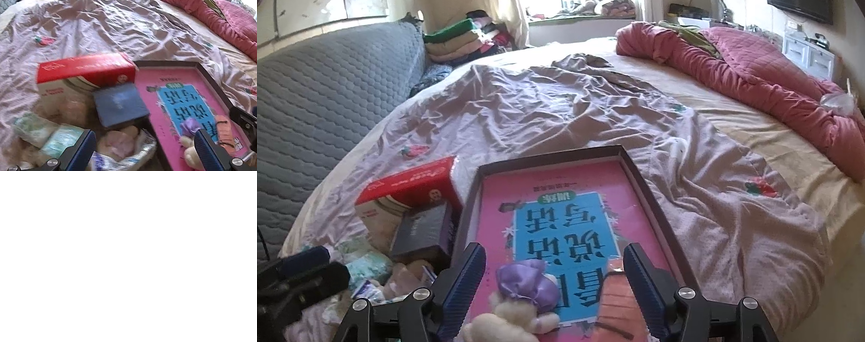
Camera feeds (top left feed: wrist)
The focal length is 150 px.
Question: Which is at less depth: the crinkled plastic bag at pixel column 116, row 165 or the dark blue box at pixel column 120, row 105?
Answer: the crinkled plastic bag

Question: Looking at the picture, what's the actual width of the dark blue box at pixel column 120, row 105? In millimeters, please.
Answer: 73 millimeters

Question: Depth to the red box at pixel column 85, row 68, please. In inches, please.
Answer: 9.3 inches

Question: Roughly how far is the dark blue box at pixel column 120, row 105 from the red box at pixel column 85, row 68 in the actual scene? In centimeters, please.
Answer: 8.6 centimeters

